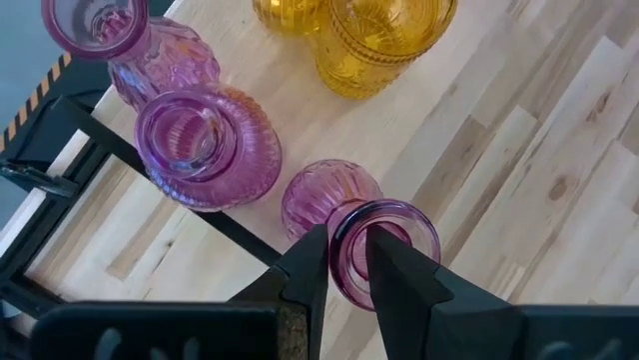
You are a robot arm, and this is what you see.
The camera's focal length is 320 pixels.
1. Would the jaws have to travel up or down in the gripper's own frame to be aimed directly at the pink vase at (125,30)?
Up
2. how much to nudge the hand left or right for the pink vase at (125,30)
Left 8.9 centimetres
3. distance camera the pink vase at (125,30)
About 12.9 centimetres
